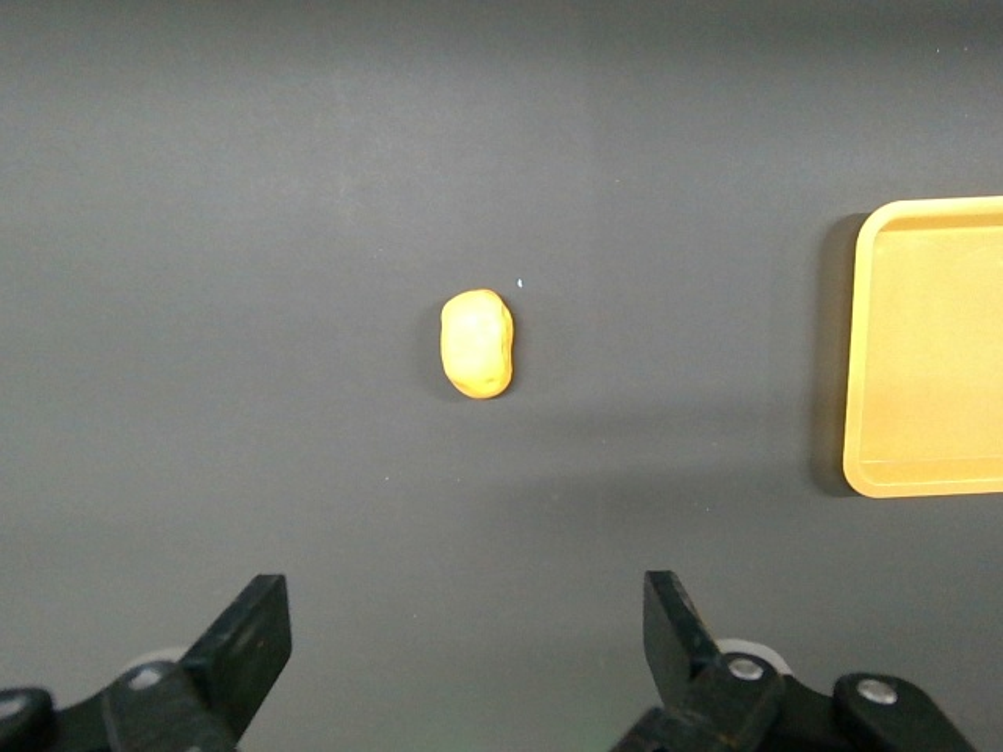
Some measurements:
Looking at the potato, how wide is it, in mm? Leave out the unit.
62

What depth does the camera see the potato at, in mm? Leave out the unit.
500

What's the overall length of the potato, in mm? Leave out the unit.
93

